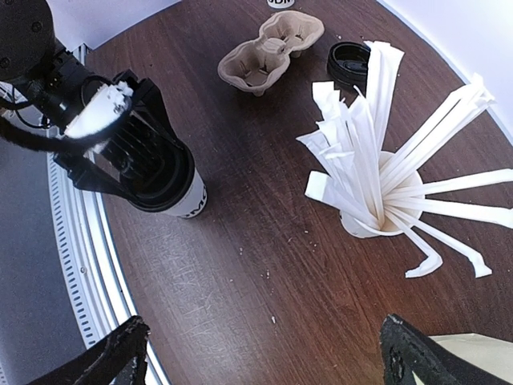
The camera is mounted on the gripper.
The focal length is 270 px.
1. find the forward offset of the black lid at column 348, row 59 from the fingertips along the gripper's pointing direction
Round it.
16 inches.
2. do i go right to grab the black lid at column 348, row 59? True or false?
True.
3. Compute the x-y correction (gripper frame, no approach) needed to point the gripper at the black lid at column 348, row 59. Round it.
6 inches right, 5 inches up.
